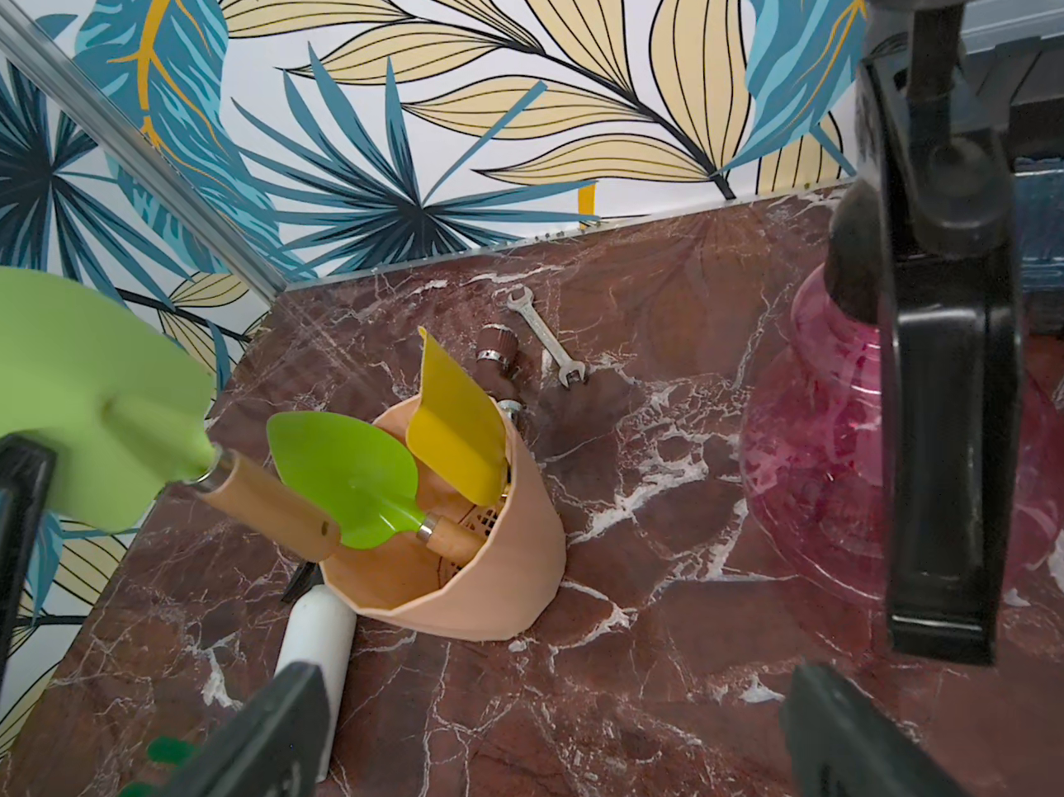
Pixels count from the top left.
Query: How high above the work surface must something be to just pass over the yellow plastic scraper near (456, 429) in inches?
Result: 7.7 in
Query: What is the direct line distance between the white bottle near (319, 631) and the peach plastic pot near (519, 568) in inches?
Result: 7.1 in
